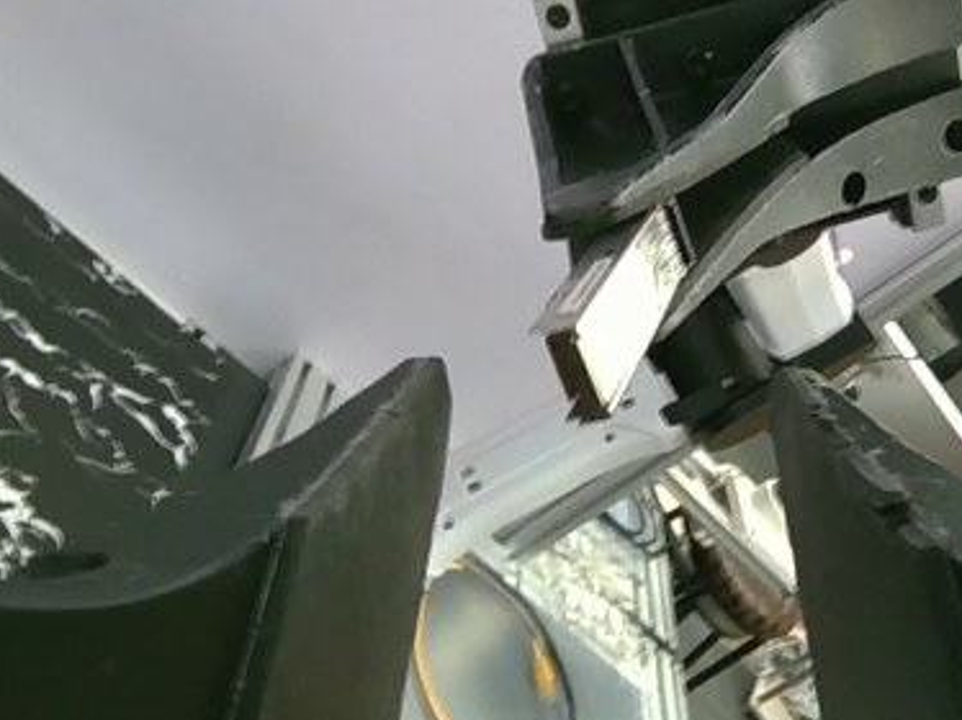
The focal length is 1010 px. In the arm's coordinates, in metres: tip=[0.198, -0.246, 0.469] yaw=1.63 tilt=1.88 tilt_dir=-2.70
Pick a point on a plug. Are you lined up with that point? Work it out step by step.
Plug: pixel (613, 320)
Going straight down, the gripper lands at: (608, 383)
Gap right in the image ≈ -0.007 m
Gap up in the image ≈ -0.001 m
Image right, in the arm's axes = (cos(yaw), sin(yaw)) = (cos(1.63), sin(1.63)) = (-0.059, 0.998)
Image up, in the arm's axes = (-sin(yaw), cos(yaw)) = (-0.998, -0.059)
Move = gap right × image right + gap up × image up = -0.007 × (-0.059, 0.998) + (-0.001) × (-0.998, -0.059) = (0.001, -0.007) m
Goal = tip + move = (0.198, -0.246) + (0.001, -0.007) = (0.199, -0.253) m
Distance to move = √(0.001² + (-0.007)²) = 0.007 m
Lined up (within 0.02 m)? 0.007 < 0.02, so yes
